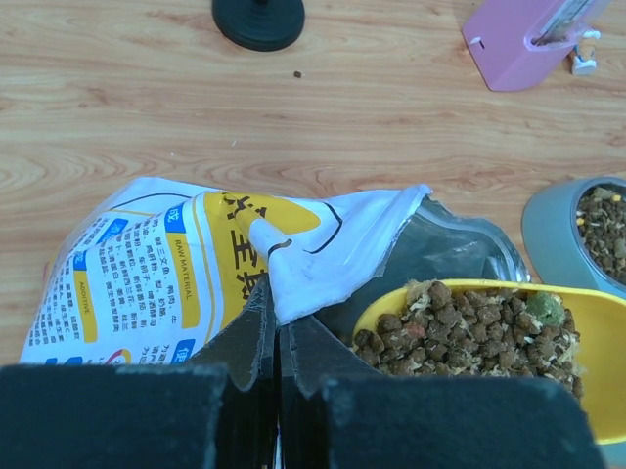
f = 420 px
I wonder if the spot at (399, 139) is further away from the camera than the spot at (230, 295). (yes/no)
Yes
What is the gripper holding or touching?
The edge of a printed bag
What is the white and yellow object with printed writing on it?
It is a bag of what looks like pet food.
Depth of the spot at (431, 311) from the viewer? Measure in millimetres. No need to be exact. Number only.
170
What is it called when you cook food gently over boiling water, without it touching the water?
Steaming
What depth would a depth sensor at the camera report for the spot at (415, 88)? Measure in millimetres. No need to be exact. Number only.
528
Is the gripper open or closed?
The gripper looks closed, with its jaws pinched together.
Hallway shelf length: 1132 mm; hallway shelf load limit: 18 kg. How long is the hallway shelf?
1132 mm
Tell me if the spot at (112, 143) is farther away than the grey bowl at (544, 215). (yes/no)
No
